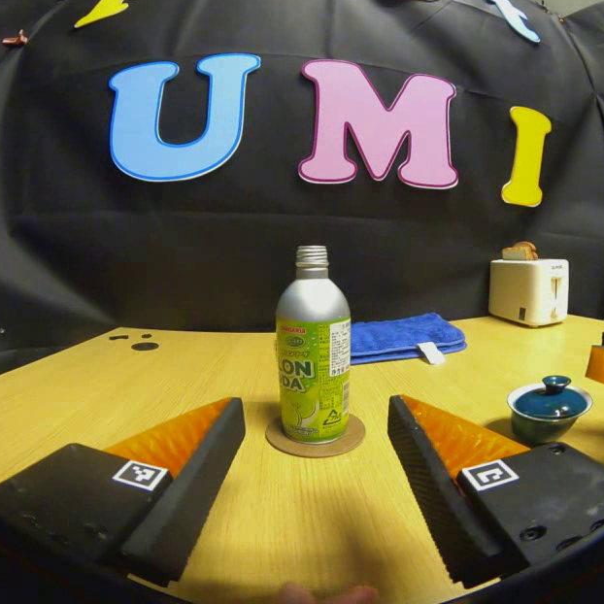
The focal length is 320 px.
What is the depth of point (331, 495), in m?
0.154
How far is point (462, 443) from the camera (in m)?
0.089
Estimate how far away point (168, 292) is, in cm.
58.5
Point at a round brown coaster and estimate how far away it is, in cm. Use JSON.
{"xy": [337, 447], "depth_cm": 21.7}
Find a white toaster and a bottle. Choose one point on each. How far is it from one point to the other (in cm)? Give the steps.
White toaster: at (526, 282), depth ≈ 63.2 cm
Bottle: at (311, 314), depth ≈ 22.4 cm
Offset across the image ≈ 48.8 cm
Depth offset = 63.2 - 22.4 = 40.8 cm
Total distance = sqrt(offset across the image^2 + depth offset^2) = sqrt(48.8^2 + 40.8^2) = 63.6 cm
